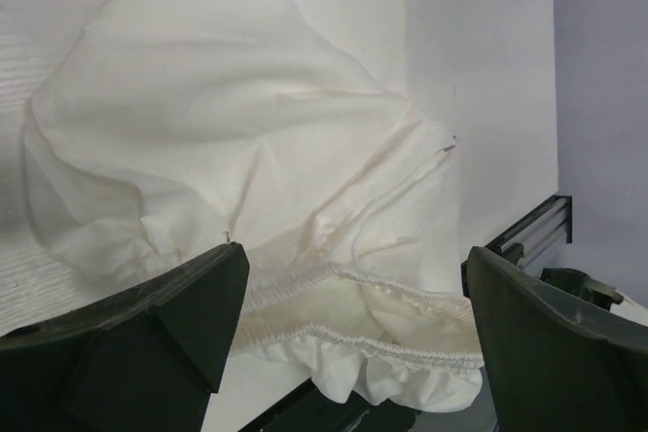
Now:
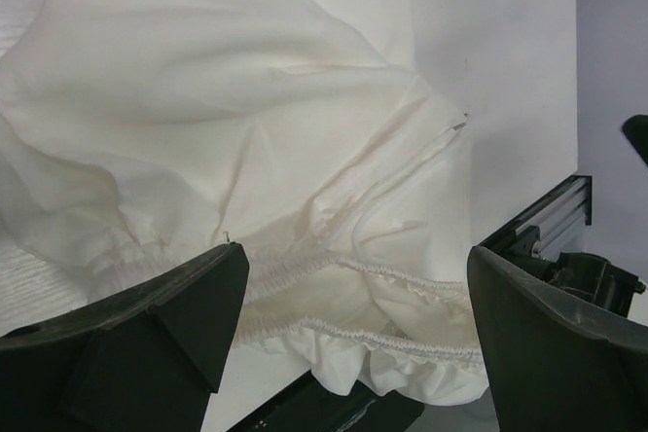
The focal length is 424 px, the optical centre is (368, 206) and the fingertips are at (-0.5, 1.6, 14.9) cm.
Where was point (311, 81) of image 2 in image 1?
[315, 106]
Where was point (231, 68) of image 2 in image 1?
[243, 94]
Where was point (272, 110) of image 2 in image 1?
[279, 132]
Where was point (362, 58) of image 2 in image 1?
[361, 86]
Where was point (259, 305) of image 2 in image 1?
[264, 314]
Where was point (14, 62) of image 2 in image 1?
[53, 87]
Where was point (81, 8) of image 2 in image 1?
[114, 39]
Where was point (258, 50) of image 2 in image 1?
[268, 77]
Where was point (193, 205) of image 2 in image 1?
[207, 219]
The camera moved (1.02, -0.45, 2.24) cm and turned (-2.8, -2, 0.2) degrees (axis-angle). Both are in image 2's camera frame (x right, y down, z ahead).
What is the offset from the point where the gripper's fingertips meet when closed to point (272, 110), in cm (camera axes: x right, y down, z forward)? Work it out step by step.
In image 1: (279, 132)
Lens distortion: small
With the camera's turn undone = (279, 132) rotated by (2.8, 2, -0.2) degrees = (293, 111)
Shift in x = 293 − 272 = 21 px
Pixels from centre = 293 − 368 = -75 px
Depth = (focal length × move right − pixels from centre × move ahead) ÷ shift = (424 × 1.02 − (-75) × 2.24) ÷ 21 = (432.48 − (-168)) ÷ 21 = 600.48 ÷ 21 = 28.6 cm
Right of the camera = (x − centre x) × depth ÷ focal length = (272 − 368) × 28.6 ÷ 424 = -6.5 cm
Down from the camera = (y − centre y) × depth ÷ focal length = (110 − 206) × 28.6 ÷ 424 = -6.5 cm
From the fingertips = (right, down, depth) − fingertips = (-6.5, -6.5, 28.6) − (-0.5, 1.6, 14.9) = (-6.0, -8.1, 13.7) cm
Between the fingers? no
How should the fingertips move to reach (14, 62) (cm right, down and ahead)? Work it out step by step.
In image 1: (53, 87)
Lens distortion: small
With the camera's turn undone = (53, 87) rotated by (2.8, 2, -0.2) degrees = (71, 69)
Shift in x = 71 − 14 = 57 px
Pixels from centre = 71 − 368 = -297 px
Depth = (focal length × move right − pixels from centre × move ahead) ÷ shift = (424 × 1.02 − (-297) × 2.24) ÷ 57 = (432.48 − (-665.28)) ÷ 57 = 1097.76 ÷ 57 = 19.3 cm
Right of the camera ≈ -16.4 cm
Down from the camera ≈ -6.6 cm
From the fingertips = (right, down, depth) − fingertips = (-16.4, -6.6, 19.3) − (-0.5, 1.6, 14.9) = (-15.9, -8.2, 4.4) cm
Between the fingers? no
